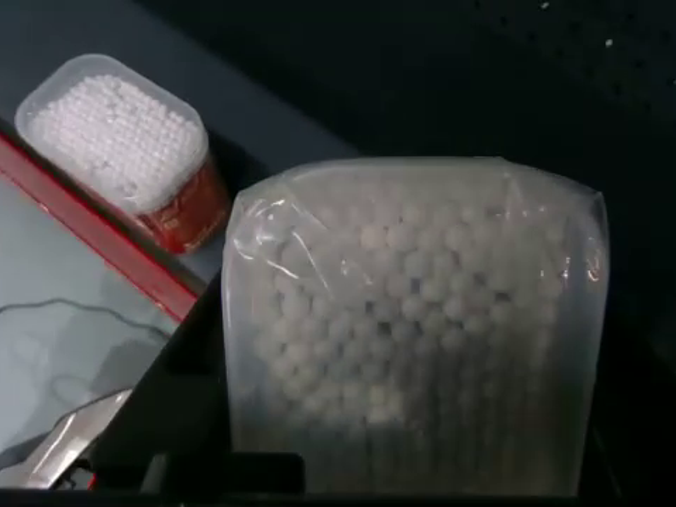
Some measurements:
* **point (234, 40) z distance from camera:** 37.1 cm
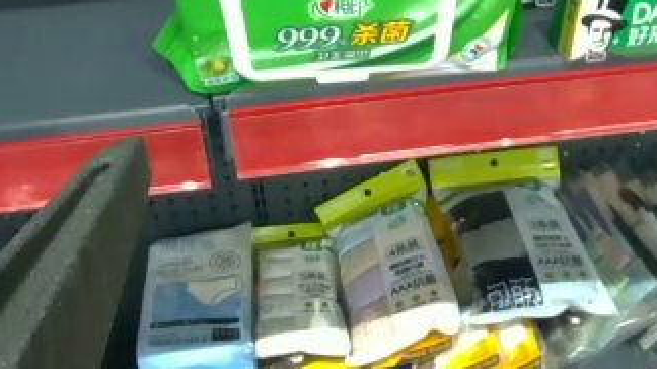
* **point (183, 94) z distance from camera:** 38.8 cm
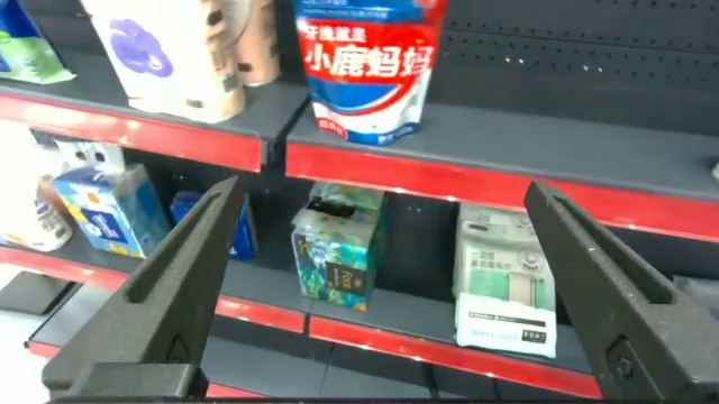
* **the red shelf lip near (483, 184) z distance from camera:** 41.3 cm
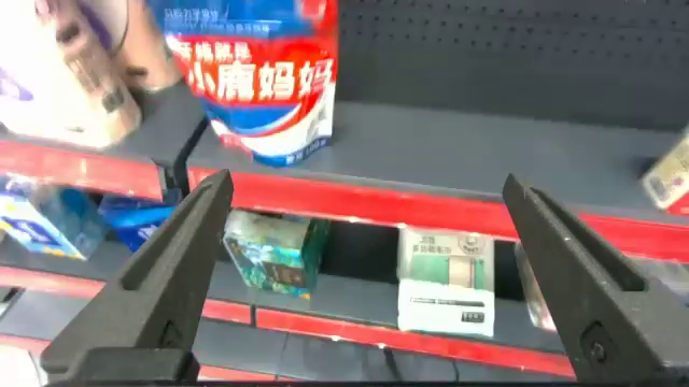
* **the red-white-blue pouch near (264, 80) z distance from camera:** 31.7 cm
